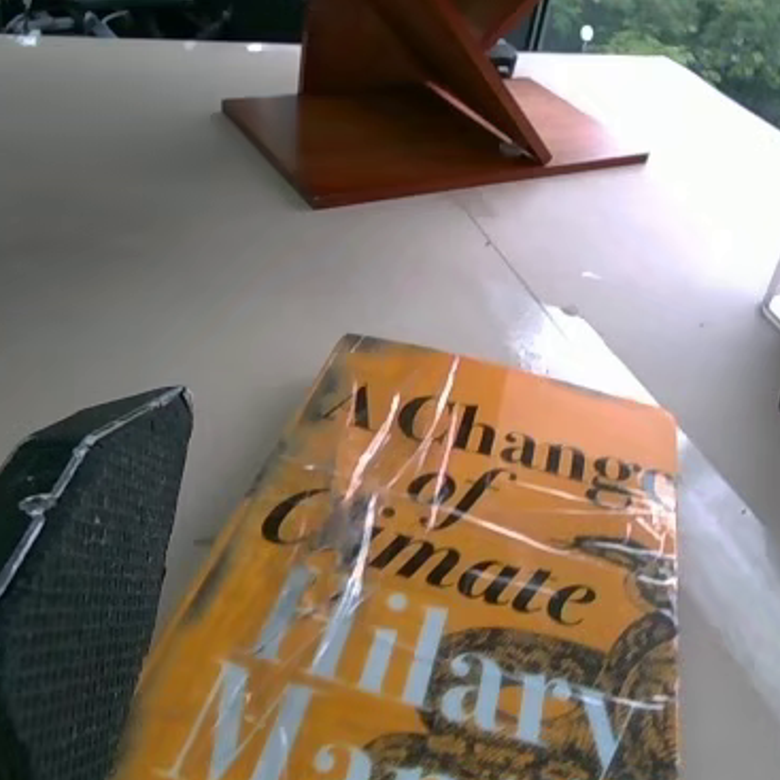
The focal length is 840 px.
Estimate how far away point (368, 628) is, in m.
0.224
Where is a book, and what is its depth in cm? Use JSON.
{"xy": [421, 632], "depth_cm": 22.3}
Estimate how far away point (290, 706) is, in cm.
20.4
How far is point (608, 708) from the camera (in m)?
0.208
